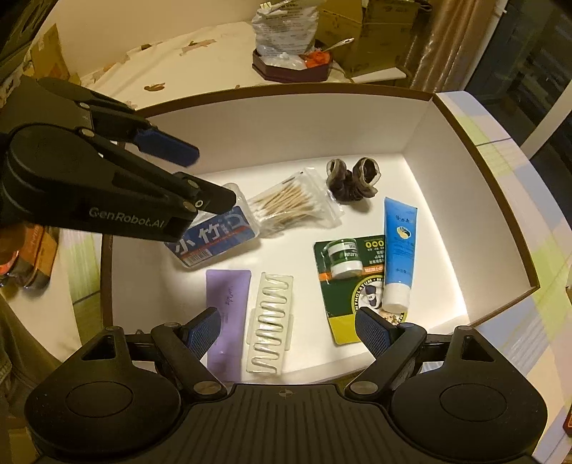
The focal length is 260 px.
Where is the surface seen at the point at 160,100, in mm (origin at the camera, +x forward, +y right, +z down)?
(786, -444, -527)

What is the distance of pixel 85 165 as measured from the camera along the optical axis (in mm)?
71

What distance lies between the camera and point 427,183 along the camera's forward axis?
295mm

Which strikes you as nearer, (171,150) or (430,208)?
(171,150)

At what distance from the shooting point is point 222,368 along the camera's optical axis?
0.214 meters

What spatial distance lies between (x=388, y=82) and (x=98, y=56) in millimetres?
1524

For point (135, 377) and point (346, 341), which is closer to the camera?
point (135, 377)

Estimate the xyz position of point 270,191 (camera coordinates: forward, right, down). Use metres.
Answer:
(0.280, -0.013, -0.057)

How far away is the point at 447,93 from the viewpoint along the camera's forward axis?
42.5 centimetres

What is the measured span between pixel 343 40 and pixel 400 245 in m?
0.944

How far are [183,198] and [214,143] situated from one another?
0.595 feet

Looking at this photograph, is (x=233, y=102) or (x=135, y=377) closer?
(x=135, y=377)

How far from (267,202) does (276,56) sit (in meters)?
0.824

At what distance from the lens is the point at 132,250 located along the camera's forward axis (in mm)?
197

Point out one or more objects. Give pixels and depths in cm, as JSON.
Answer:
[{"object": "container", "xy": [357, 220], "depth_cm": 29.1}, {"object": "floss box", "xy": [215, 236], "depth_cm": 23.1}]

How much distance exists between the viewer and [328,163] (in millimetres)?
292

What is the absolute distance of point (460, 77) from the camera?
1.112 metres

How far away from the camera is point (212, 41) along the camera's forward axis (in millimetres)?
982
